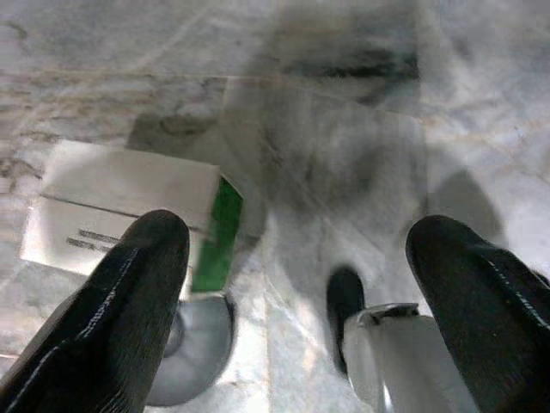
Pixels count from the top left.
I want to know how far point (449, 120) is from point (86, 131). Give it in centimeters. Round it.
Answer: Roughly 75 cm in a straight line.
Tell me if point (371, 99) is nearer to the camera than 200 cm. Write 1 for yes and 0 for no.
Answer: 1
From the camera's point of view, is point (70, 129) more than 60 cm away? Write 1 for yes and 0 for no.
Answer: 1
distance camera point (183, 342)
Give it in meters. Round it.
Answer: 0.67 m.
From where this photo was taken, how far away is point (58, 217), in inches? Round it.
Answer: 21 in from the camera.
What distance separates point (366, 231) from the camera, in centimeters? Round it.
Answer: 66 cm from the camera.
